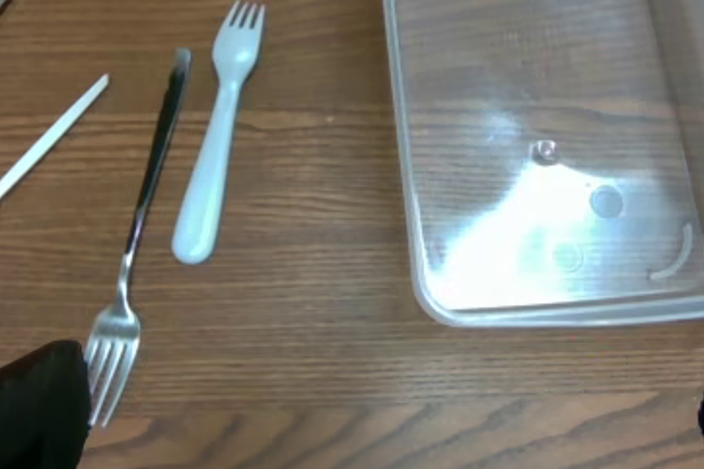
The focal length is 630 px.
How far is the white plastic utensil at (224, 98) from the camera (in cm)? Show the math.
Real span ≈ 15.8 cm
Edge pixels: (187, 264), (246, 2)
Apparent span = √((246 - 187)² + (264 - 2)²) = 269 px
Distance from the camera = focal length · real span / apparent span = 630 · 15.8 / 269 = 37.0 cm
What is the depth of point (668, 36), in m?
0.389
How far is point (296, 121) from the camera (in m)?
0.359
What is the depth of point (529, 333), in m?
0.326
